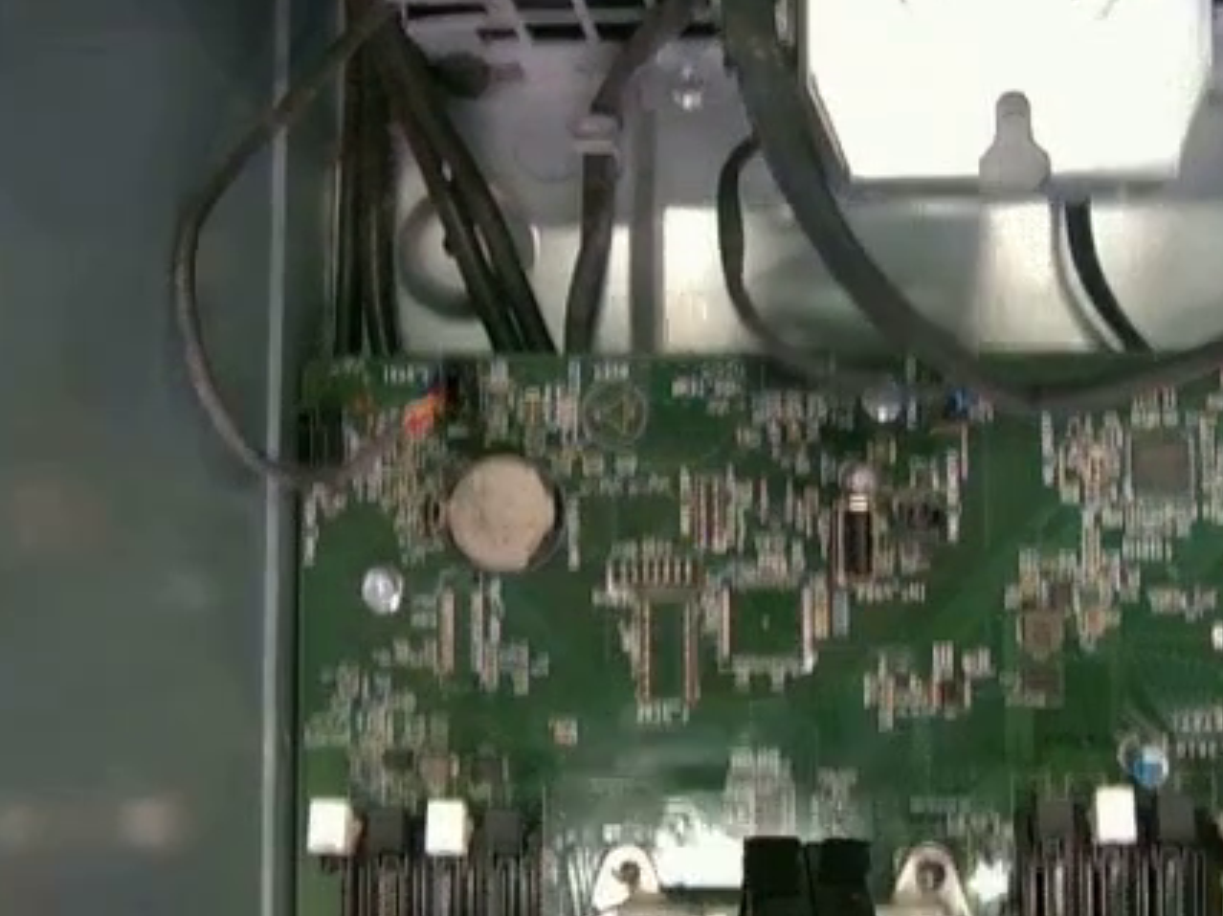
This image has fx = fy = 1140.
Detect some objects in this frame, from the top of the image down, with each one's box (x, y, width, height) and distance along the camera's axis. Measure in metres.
black cable: [376, 32, 178, 321], 0.229 m
black cable: [715, 138, 181, 258], 0.215 m
black cable: [1062, 198, 89, 155], 0.222 m

